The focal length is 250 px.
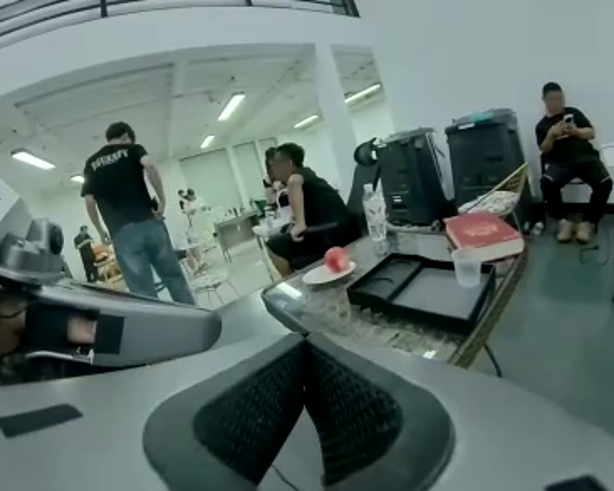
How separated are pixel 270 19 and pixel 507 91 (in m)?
2.500

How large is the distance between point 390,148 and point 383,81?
51.14 inches

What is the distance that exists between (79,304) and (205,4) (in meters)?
3.196

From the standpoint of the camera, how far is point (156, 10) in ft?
4.849

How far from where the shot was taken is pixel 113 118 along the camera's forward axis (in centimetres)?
282.3

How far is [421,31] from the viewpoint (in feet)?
7.008

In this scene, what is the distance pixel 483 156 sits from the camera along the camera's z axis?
1687mm

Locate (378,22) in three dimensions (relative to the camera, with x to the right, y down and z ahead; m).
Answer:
(0.952, -2.859, 2.489)

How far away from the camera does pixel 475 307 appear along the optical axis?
17.48 inches

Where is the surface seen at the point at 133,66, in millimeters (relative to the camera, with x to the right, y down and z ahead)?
(-1590, -1575, 1677)

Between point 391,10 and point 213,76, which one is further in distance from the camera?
point 213,76

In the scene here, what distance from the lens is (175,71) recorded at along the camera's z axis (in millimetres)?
2230

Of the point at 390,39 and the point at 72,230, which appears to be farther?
the point at 72,230

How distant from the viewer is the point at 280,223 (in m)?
2.439

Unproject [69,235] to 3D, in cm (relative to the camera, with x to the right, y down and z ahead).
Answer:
(-514.6, -5.2, 433.9)

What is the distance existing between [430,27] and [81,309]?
3.433 meters

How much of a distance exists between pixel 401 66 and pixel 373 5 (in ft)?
3.165

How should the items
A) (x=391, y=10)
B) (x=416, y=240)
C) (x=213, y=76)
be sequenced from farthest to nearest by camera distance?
(x=213, y=76), (x=391, y=10), (x=416, y=240)

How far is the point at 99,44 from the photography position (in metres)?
1.339

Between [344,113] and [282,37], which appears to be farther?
[344,113]

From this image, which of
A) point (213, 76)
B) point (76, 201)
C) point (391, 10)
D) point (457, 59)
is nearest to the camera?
point (457, 59)

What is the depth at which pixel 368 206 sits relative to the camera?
38.29 inches

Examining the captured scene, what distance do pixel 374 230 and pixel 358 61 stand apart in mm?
4366
